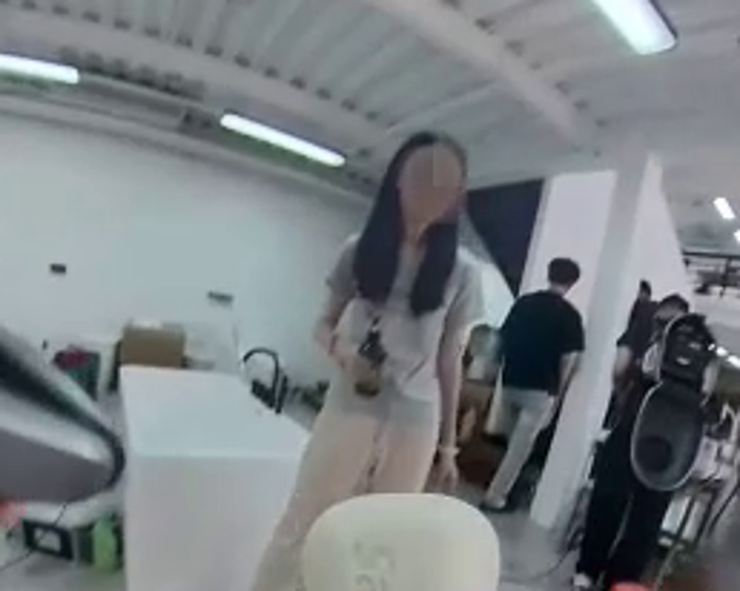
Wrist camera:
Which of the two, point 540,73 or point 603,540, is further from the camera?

point 540,73

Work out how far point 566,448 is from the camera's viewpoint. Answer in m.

2.71 metres

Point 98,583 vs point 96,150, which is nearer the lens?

point 98,583

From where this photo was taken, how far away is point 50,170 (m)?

4.21 metres

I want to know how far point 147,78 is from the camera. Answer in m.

3.97 metres

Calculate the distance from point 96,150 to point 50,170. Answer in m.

0.52 metres

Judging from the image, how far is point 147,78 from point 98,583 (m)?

4.30 metres

